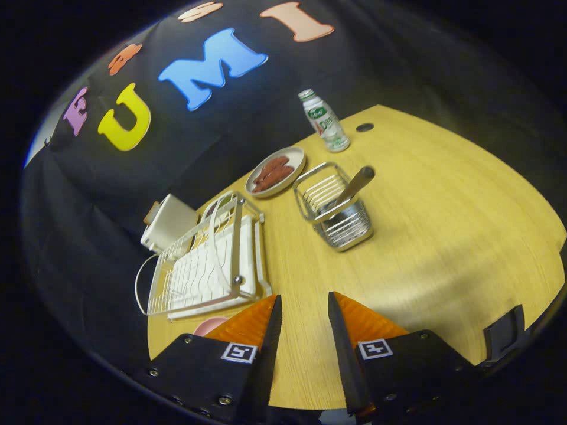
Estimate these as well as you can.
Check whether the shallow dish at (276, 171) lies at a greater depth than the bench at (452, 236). Yes.
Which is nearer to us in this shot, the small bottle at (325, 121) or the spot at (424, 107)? I'd say the small bottle at (325, 121).
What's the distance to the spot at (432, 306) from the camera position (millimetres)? Approximately 146 mm.
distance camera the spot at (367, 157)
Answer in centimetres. Around 37.3 cm.
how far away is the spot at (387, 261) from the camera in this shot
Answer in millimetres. Looks like 220 mm.
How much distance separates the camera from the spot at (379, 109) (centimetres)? Around 48.5 cm.
